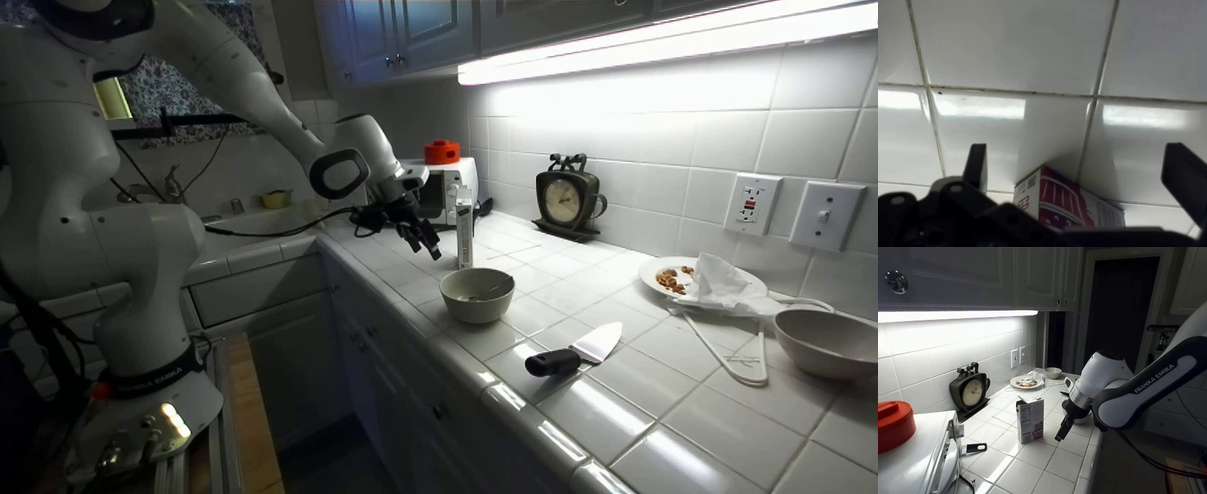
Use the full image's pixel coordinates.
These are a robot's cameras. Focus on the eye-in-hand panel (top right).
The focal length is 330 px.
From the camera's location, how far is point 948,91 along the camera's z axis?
0.211 metres

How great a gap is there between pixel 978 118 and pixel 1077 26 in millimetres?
94

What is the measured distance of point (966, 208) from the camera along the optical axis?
0.335ft

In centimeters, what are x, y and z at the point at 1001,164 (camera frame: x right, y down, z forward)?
(-3.3, 3.2, 26.0)

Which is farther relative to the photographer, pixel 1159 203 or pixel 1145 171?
pixel 1159 203

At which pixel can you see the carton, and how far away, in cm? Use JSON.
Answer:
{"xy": [1065, 203], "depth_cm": 24.4}

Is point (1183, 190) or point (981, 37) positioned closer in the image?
point (1183, 190)

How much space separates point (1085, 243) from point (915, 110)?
0.566 feet

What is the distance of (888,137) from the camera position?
244mm

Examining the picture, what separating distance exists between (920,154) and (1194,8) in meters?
0.209

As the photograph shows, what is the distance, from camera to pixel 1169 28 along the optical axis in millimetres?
178

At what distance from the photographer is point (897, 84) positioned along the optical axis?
208 mm

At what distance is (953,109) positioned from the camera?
0.221m

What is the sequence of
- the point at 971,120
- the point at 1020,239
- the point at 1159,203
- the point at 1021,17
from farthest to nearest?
the point at 1159,203, the point at 971,120, the point at 1021,17, the point at 1020,239

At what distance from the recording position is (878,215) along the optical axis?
9.7 centimetres

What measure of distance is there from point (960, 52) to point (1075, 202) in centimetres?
13.8

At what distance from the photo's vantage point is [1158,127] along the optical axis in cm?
22.7

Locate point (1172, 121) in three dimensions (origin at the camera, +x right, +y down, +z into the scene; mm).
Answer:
(84, -2, 223)
